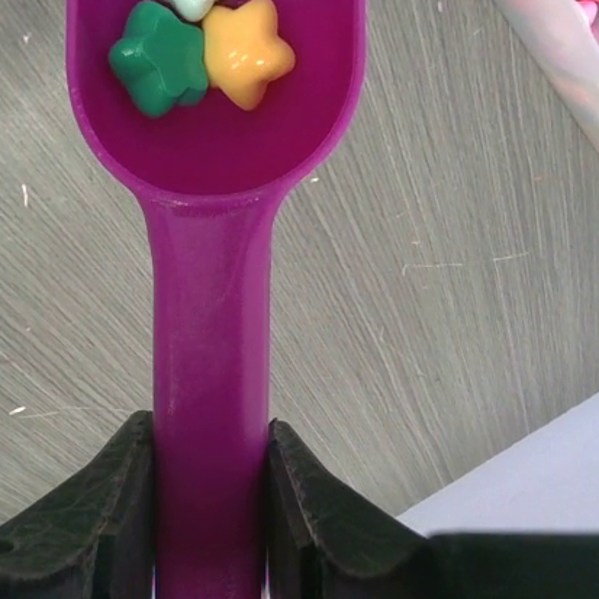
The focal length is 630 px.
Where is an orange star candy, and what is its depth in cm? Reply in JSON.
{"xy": [247, 54], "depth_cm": 12.7}
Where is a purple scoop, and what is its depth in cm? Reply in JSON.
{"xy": [208, 163], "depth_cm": 12.2}
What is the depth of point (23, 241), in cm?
27.4
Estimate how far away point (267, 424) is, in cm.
12.4
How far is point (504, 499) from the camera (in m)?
0.569
